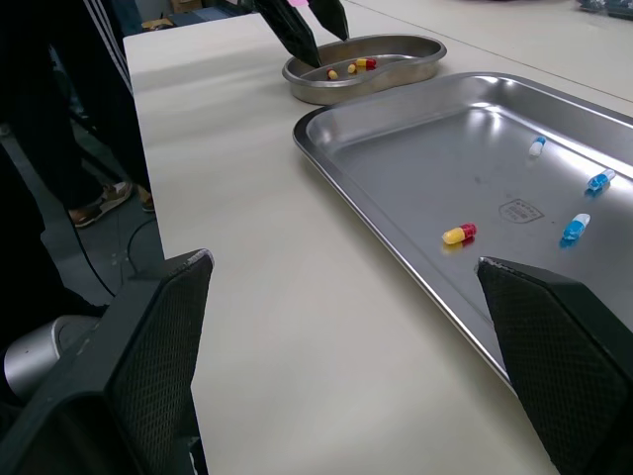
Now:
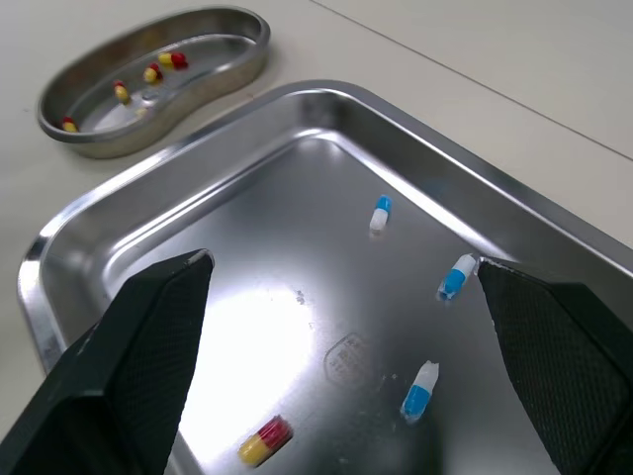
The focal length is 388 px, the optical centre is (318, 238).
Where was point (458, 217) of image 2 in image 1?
[600, 154]
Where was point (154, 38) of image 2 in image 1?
[358, 48]
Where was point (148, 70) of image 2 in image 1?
[351, 65]
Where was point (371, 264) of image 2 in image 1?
[530, 170]
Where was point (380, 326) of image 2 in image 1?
[540, 198]
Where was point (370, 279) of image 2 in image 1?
[530, 177]
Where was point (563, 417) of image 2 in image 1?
on the gripper
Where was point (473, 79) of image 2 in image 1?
[609, 91]
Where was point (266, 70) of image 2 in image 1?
[438, 75]
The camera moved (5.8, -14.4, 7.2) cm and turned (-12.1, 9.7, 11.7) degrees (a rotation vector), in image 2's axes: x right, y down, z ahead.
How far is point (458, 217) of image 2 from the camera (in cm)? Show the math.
Same point in image 1: (600, 154)
Lens distortion: small
With the camera's turn undone = (600, 154) rotated by (12.1, -9.7, -11.7) degrees = (498, 27)
Shift in y = 27 - 217 = -190 px
Pixels from centre = 27 - 238 = -211 px
Depth = (focal length × move down - pixels from centre × move ahead) / shift = (388 × (-14.4) - (-211) × 7.2) / (-190) = (-5587.2 - (-1519.2)) / (-190) = -4068 / (-190) = 21.4 cm
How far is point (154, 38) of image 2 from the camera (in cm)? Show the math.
Same point in image 1: (358, 48)
Lens distortion: small
With the camera's turn undone = (358, 48) rotated by (12.1, -9.7, -11.7) degrees = (239, -66)
Shift in y = -66 - 38 = -104 px
Pixels from centre = -66 - 238 = -304 px
Depth = (focal length × move down - pixels from centre × move ahead) / shift = (388 × (-14.4) - (-304) × 7.2) / (-104) = (-5587.2 - (-2188.8)) / (-104) = -3398.4 / (-104) = 32.7 cm
